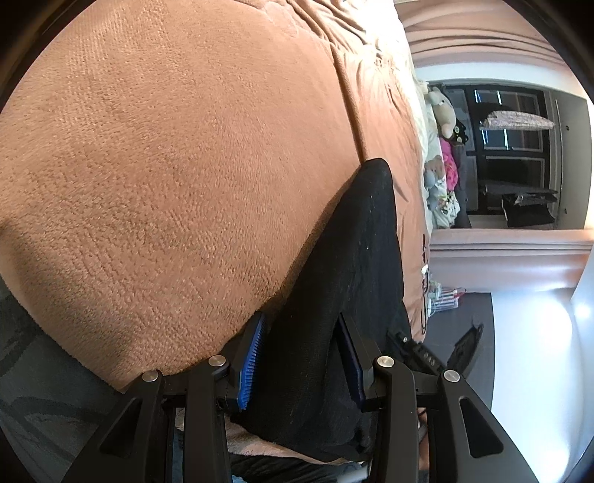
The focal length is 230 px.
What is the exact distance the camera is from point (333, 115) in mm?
220

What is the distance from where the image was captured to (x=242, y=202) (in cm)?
11.8

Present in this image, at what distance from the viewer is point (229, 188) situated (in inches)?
4.37

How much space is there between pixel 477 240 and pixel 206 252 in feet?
6.303

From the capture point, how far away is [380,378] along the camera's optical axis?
70mm

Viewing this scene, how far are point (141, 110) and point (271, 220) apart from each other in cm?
9.8

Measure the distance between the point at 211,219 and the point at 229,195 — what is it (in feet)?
0.058

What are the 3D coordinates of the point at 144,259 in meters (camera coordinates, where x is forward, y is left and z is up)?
(0.075, 0.059, -0.001)

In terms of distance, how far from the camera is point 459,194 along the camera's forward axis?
1.512m

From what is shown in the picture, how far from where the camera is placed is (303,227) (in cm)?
16.7

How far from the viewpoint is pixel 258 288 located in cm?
12.8

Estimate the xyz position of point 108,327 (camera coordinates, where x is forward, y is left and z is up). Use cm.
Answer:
(6.1, 7.0, -2.6)

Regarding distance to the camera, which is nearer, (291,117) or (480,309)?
(291,117)

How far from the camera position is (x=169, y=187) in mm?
83

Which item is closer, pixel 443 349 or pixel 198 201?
pixel 198 201

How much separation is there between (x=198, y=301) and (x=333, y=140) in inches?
7.99

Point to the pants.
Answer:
(334, 297)

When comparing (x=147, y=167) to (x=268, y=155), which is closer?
(x=147, y=167)

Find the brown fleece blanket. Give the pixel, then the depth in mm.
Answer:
(167, 167), 81 mm
